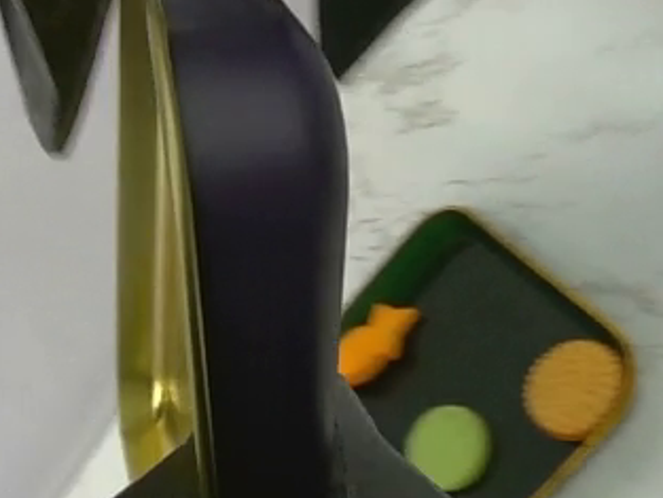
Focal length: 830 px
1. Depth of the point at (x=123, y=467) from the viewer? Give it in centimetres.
approximately 62.2cm
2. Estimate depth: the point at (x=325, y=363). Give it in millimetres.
approximately 79mm
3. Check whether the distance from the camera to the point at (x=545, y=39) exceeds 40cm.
yes
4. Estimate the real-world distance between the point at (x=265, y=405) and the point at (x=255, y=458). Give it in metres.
approximately 0.006m
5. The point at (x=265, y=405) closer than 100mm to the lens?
yes
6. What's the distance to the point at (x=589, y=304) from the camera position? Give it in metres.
approximately 0.419m
